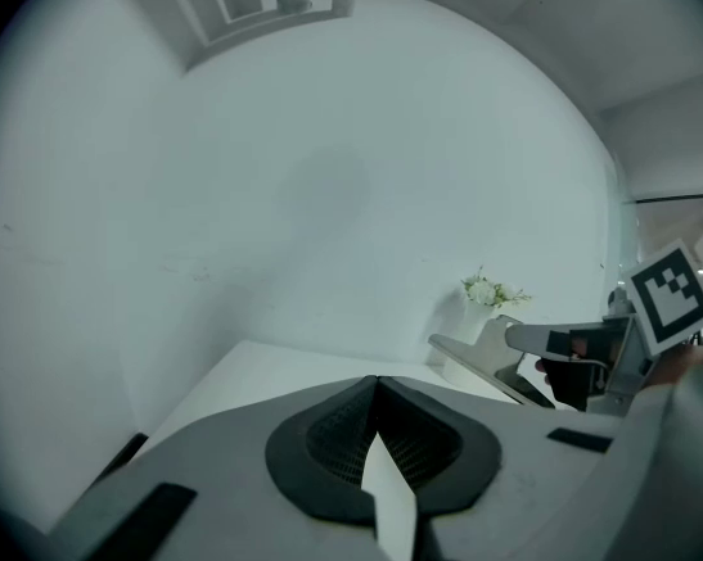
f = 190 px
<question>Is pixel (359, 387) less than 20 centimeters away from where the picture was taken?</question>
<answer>yes</answer>
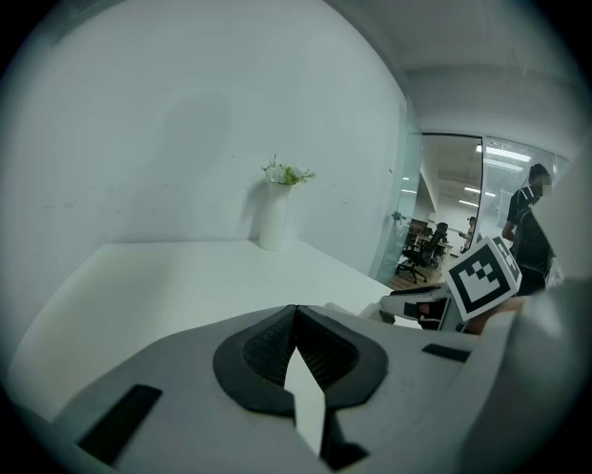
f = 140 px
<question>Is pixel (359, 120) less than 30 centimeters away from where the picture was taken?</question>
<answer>no</answer>
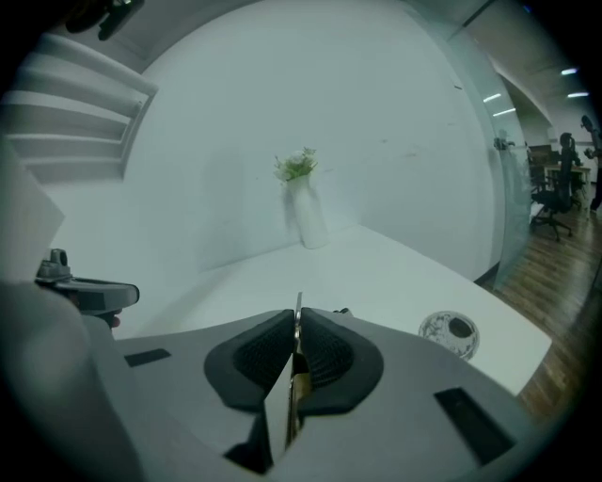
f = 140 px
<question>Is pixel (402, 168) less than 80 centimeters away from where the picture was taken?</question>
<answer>yes</answer>
